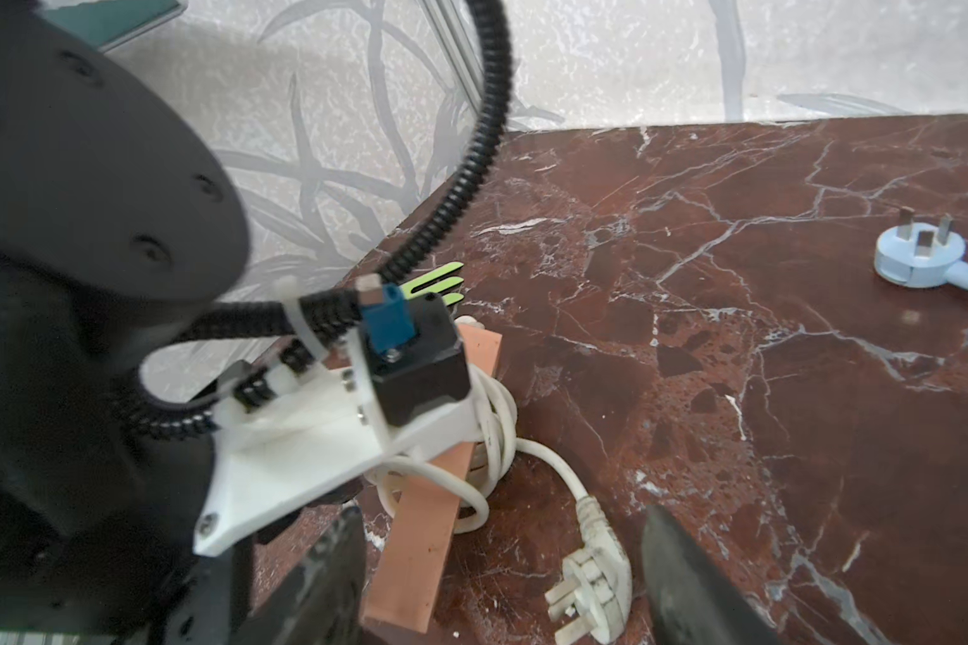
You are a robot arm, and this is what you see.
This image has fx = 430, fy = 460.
How far left or right of the fingertips is the plug at (x=589, y=580)? Measure in mm. Positive means right.

40

How much further along its pointing direction must the tool tip go to reach the level of the plug at (x=589, y=580)? Measure in mm.

54

Vertically, in the gripper's view, how far is the plug at (x=589, y=580) from the jaws' center line? Measure in mm. Use signs: + is down.

113

